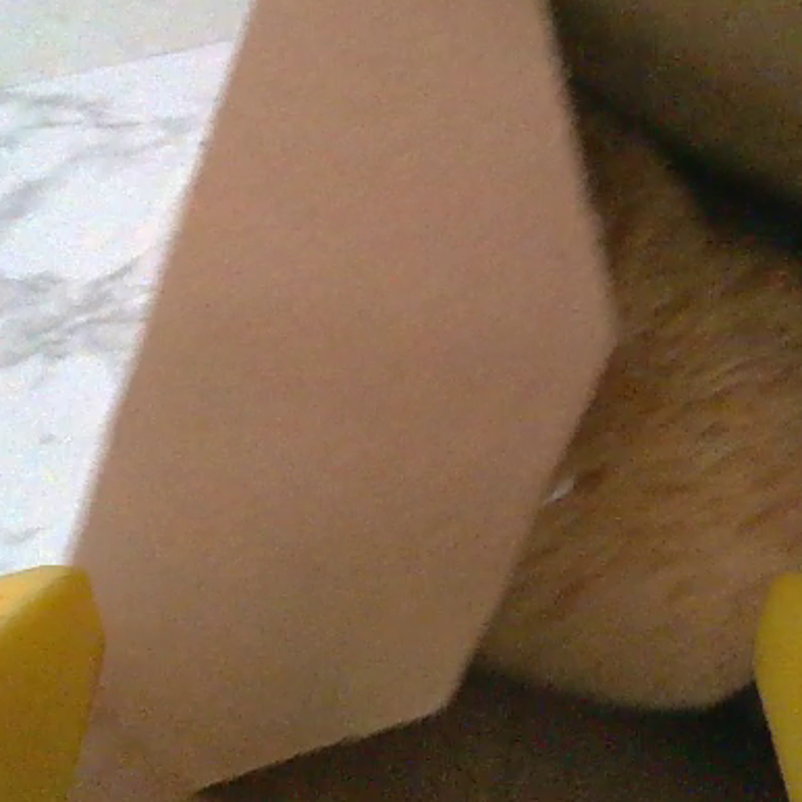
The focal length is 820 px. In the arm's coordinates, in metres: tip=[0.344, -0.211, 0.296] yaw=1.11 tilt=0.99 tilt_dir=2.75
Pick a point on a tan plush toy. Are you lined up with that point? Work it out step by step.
Tan plush toy: pixel (713, 470)
Where the gripper would land if lowered straight down: (441, 640)
Offset right in the picture: about 0.047 m
Offset up in the picture: about 0.032 m
Picture right, in the arm's axes = (cos(yaw), sin(yaw)) = (cos(1.11), sin(1.11)) = (0.445, 0.896)
Picture up, in the arm's axes = (-sin(yaw), cos(yaw)) = (-0.896, 0.445)
Move = offset right * picture right + offset up * picture up = 0.047 * (0.445, 0.896) + 0.032 * (-0.896, 0.445) = (-0.008, 0.056) m
Goal = tip + move = (0.344, -0.211) + (-0.008, 0.056) = (0.336, -0.155) m
Length of the move = sqrt((-0.008)^2 + 0.056^2) = 0.057 m
Lined up (within 0.02 m)? 0.057 >= 0.02, so no
